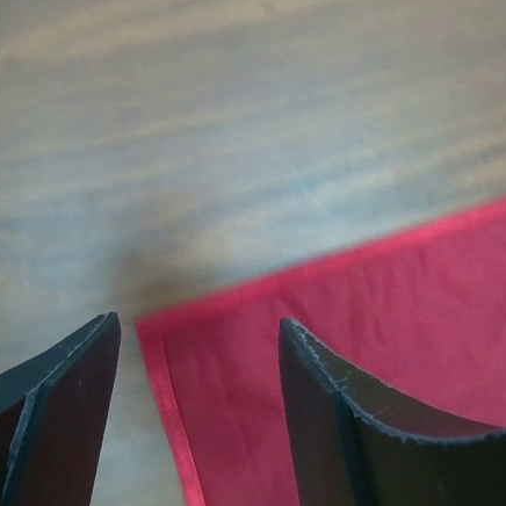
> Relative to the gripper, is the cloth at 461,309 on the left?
No.
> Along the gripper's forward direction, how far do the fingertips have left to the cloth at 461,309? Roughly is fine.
0.04 metres.
